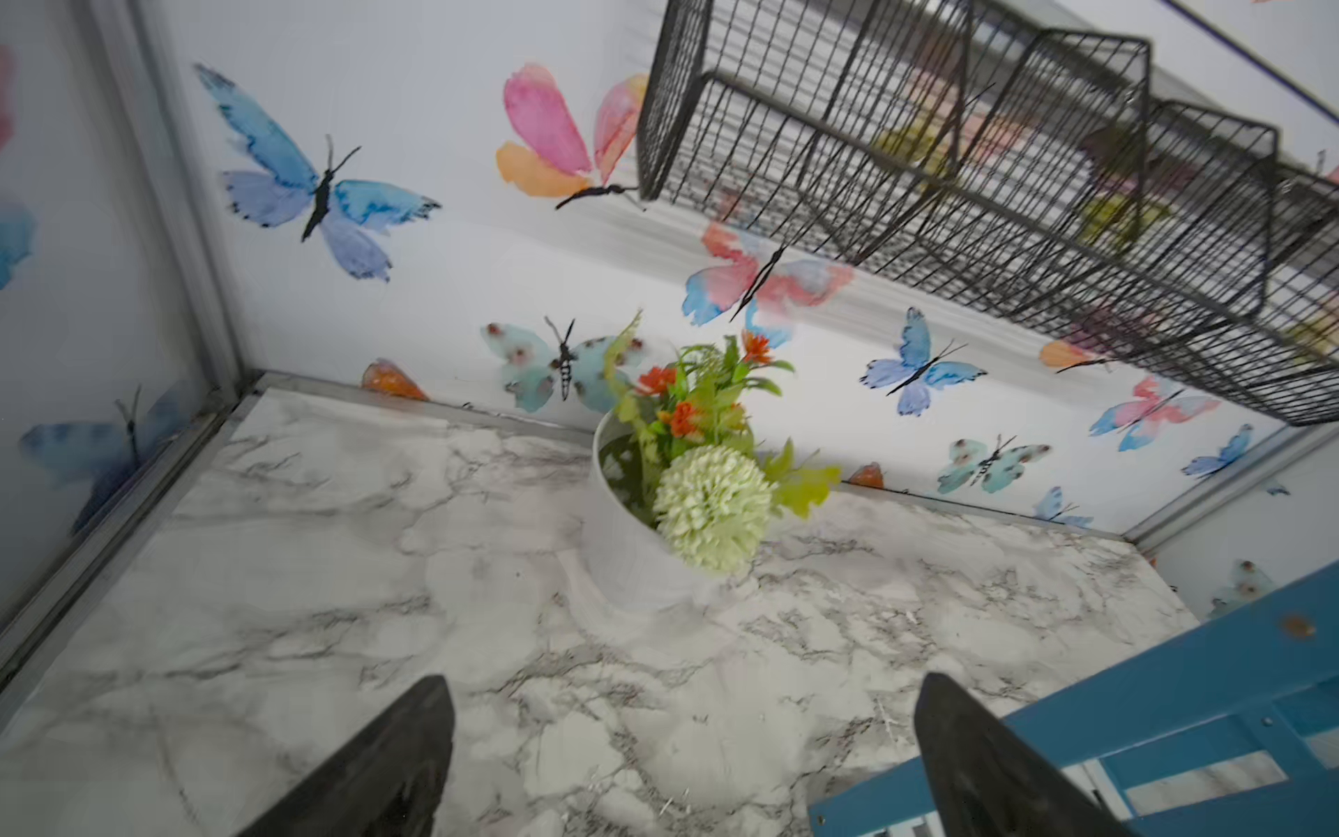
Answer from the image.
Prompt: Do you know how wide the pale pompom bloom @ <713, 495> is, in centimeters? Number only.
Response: 6.1

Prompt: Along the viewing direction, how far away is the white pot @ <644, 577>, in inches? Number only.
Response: 12.1

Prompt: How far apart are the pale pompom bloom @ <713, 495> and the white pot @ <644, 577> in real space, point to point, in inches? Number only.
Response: 3.8

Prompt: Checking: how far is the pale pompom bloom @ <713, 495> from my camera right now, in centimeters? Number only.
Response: 24.5

